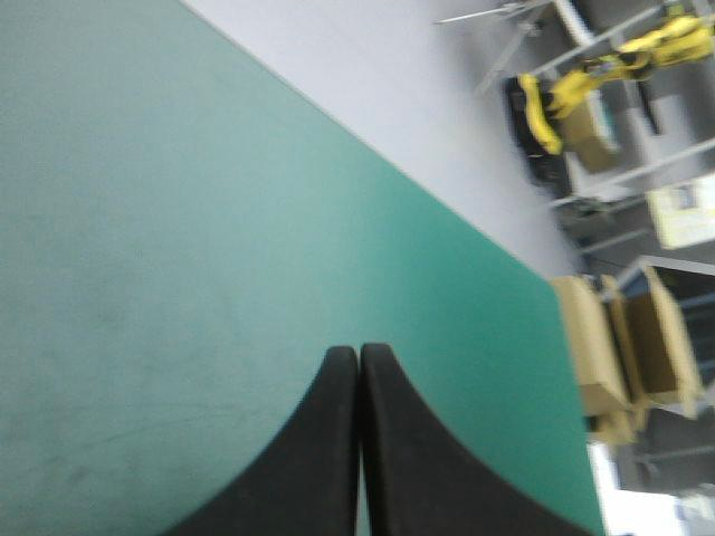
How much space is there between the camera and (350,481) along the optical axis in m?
0.072

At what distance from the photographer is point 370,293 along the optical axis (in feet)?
1.756

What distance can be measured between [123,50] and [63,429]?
257 millimetres

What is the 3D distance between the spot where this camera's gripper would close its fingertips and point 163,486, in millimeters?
246

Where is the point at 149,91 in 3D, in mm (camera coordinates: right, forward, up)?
(-147, 401, 108)

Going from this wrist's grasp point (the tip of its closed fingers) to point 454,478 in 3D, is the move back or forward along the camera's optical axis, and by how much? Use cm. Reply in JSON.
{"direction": "back", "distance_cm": 5.0}

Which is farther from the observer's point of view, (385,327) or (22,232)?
(385,327)

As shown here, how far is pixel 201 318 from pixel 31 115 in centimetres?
15.8

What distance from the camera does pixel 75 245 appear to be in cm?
31.6

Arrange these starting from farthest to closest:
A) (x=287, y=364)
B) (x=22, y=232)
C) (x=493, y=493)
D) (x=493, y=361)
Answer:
(x=493, y=361) → (x=287, y=364) → (x=22, y=232) → (x=493, y=493)

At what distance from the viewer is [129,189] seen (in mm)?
358

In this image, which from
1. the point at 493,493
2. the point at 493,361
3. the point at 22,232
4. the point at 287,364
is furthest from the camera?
the point at 493,361

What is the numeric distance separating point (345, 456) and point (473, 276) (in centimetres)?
68.0

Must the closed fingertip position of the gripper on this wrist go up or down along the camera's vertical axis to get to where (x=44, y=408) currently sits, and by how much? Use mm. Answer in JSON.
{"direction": "down", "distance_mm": 52}

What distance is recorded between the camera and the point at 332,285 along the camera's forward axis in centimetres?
49.2

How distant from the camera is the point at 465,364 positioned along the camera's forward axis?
2.094ft

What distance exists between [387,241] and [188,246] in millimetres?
260

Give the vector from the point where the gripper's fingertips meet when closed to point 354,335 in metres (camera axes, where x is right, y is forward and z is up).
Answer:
(0.000, 0.375, -0.054)

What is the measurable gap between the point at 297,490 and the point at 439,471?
0.018m

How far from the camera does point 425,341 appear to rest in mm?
586

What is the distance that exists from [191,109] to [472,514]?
41.4cm

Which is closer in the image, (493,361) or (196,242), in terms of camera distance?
(196,242)

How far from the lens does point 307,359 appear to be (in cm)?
43.7

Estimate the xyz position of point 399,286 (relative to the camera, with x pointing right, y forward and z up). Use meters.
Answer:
(0.049, 0.582, -0.049)

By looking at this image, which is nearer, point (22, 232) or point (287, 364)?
point (22, 232)

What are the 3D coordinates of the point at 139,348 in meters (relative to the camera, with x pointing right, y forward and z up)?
(-0.126, 0.327, -0.064)

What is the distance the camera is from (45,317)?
0.291 metres
